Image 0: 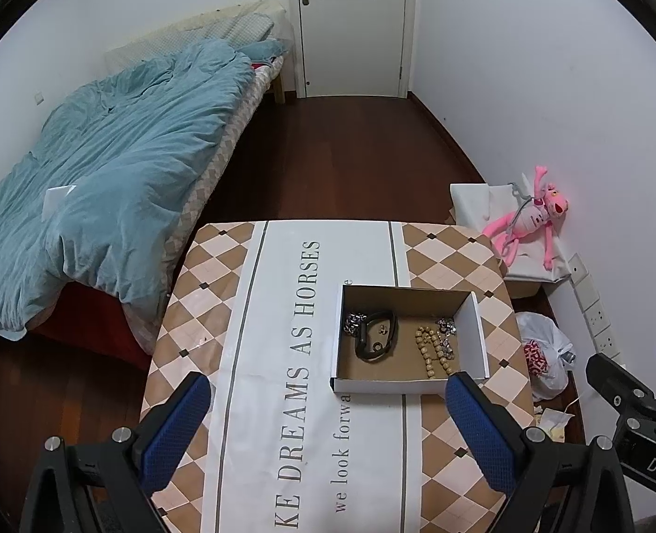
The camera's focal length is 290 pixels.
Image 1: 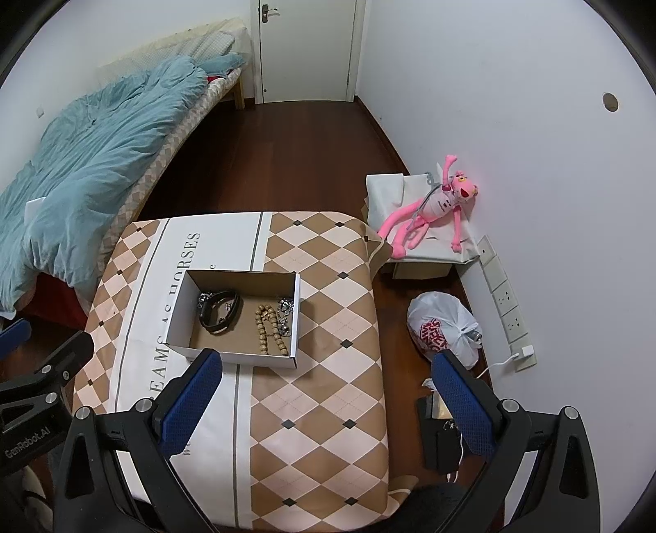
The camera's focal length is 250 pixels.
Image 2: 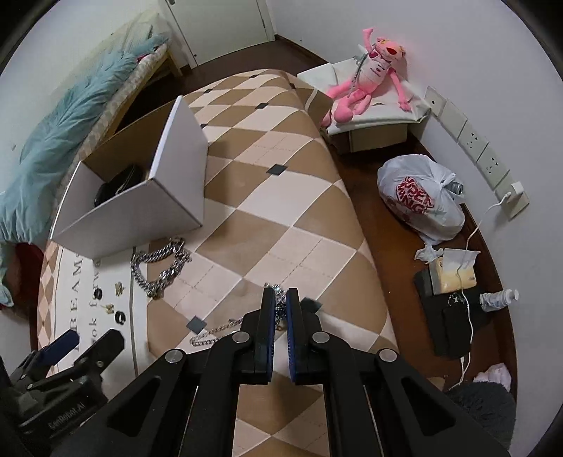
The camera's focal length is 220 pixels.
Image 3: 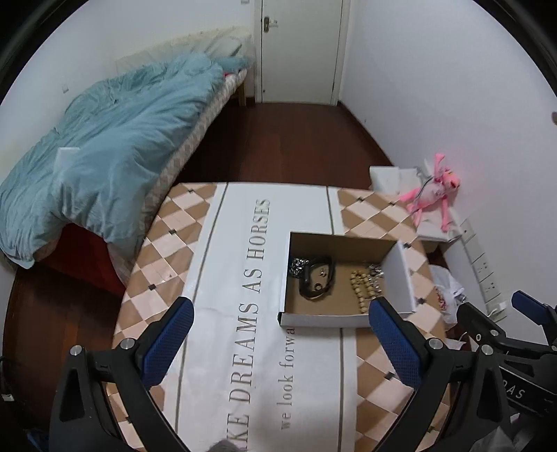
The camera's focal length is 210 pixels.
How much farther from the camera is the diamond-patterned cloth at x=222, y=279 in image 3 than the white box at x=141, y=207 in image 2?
195 millimetres.
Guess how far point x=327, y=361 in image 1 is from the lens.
About 357 millimetres.
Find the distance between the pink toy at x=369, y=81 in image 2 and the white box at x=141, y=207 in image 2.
About 763 millimetres.
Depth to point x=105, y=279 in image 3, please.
About 437 millimetres.
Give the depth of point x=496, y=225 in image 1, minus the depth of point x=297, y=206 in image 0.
-583 millimetres.
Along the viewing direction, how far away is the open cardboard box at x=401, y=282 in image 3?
About 274 millimetres.
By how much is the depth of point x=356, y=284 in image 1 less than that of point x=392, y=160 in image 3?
810 millimetres.
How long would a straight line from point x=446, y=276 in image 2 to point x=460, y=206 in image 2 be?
About 245 millimetres.
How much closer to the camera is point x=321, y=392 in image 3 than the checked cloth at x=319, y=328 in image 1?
153 millimetres.
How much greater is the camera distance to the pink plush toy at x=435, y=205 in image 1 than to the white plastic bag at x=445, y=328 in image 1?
About 132 millimetres.
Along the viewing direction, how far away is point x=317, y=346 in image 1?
About 368 millimetres.
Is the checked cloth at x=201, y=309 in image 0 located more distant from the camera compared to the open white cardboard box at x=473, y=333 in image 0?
Yes.
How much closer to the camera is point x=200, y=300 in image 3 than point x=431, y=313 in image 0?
82 millimetres.
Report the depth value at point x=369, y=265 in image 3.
About 349 millimetres.
